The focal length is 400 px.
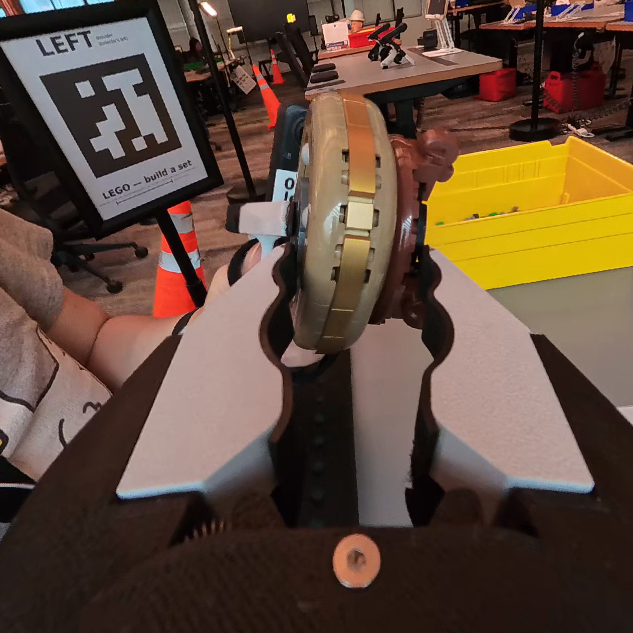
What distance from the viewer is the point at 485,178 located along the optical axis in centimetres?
55.7

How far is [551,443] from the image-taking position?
0.066 m

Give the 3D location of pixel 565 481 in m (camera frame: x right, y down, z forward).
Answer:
(0.039, 0.025, 0.061)

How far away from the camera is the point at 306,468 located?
1.038ft

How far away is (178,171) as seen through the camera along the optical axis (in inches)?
29.38

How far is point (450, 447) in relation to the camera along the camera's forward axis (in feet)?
0.227

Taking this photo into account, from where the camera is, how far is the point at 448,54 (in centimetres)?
171.6

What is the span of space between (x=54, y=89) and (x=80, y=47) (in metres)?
0.071

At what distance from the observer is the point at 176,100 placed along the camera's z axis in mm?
694

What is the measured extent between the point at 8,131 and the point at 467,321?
7.486 feet

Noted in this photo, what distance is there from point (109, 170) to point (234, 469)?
73.7 centimetres

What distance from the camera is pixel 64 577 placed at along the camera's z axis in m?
0.060

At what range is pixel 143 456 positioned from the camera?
0.240 ft

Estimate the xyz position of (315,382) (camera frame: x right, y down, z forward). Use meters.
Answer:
(0.004, 0.057, 0.384)

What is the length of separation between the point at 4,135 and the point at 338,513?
2.155 metres

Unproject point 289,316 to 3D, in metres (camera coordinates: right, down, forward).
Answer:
(-0.006, -0.001, 0.111)
